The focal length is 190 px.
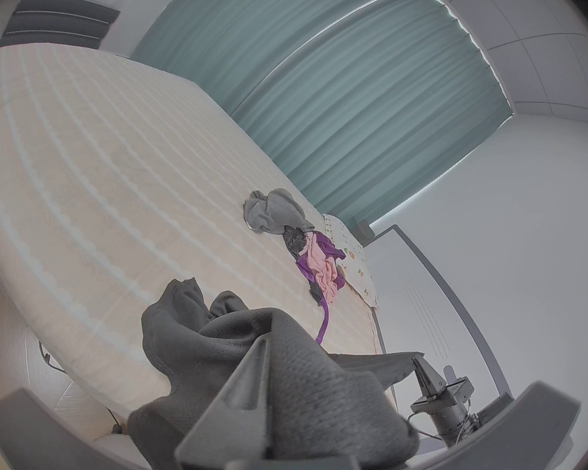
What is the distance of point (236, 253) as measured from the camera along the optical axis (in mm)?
426

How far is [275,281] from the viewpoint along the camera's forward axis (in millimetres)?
483

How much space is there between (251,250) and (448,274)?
1.020 meters

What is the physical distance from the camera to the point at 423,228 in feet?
4.045

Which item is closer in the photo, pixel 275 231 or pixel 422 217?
pixel 275 231

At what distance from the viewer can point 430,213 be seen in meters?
1.290

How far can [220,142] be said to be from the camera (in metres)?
0.747

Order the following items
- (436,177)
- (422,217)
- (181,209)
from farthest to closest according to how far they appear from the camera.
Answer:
(436,177)
(422,217)
(181,209)

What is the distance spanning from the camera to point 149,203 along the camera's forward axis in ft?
0.970

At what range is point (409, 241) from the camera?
1228mm

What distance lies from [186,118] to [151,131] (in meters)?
0.282

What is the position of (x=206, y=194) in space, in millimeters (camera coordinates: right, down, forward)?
(-233, -112, 463)

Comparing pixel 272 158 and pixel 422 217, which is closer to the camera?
pixel 422 217

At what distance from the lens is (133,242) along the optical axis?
0.762ft

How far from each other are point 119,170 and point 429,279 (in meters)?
1.319

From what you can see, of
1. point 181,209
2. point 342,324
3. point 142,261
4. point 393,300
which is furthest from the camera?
point 393,300

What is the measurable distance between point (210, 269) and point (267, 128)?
160.0 centimetres

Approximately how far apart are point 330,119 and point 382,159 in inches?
23.36

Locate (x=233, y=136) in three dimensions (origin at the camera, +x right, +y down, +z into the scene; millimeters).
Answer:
(-337, -566, 961)

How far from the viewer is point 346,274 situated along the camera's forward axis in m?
0.952

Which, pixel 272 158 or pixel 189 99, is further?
pixel 272 158

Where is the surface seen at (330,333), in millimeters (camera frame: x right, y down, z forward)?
(120, 311, 539)

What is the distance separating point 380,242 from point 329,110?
1.199 meters
